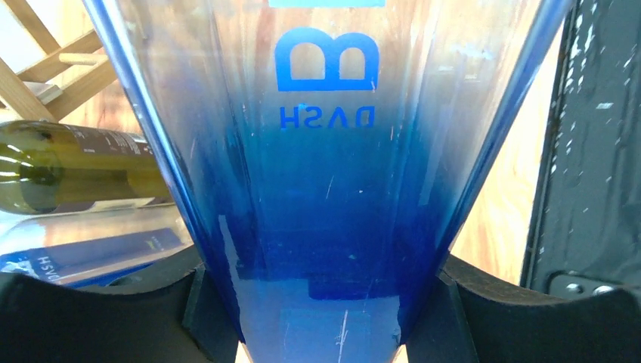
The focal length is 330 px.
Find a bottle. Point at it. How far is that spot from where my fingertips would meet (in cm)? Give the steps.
Where the fingertips would meet: at (324, 225), depth ≈ 14.9 cm
Bottle: at (74, 168), depth ≈ 25.3 cm
Ahead = object depth - fingertip depth = 25.3 - 14.9 = 10.4 cm
Right of the fingertips ≈ -19.7 cm
Down from the fingertips ≈ -3.2 cm
Total distance = √(ahead² + right² + down²) = √(10.4² + (-19.7)² + (-3.2)²) = 22.5 cm
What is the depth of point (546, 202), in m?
0.274
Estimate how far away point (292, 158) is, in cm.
6.2
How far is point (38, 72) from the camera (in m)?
0.360
